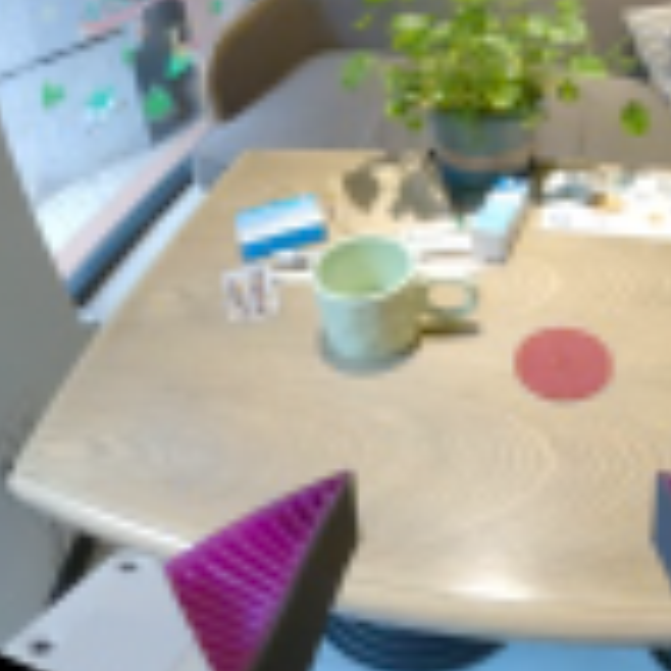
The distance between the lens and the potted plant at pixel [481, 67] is 25 inches.
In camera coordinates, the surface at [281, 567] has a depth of 5 inches.
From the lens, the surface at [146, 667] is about 3 inches away.
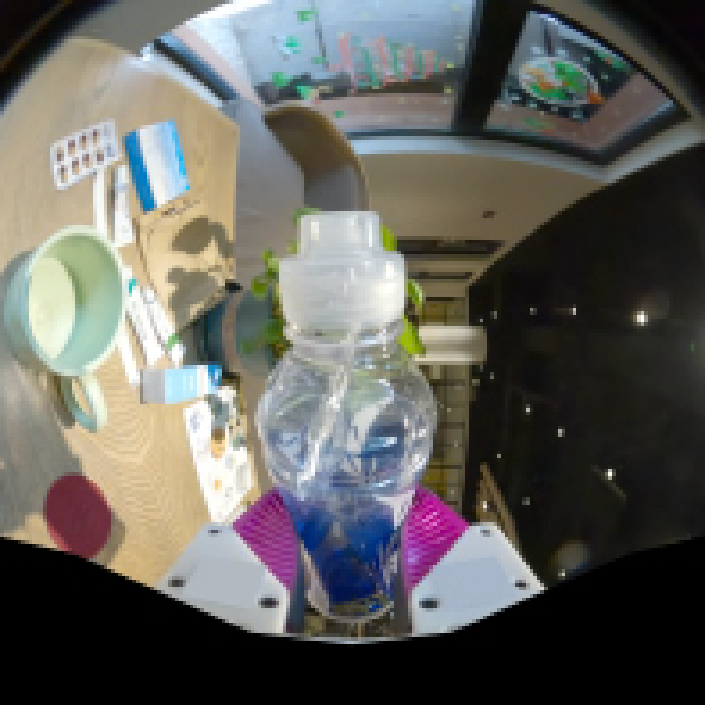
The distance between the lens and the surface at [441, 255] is 173 inches.
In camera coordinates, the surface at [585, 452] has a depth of 97 inches.
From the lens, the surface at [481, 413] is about 226 inches away.
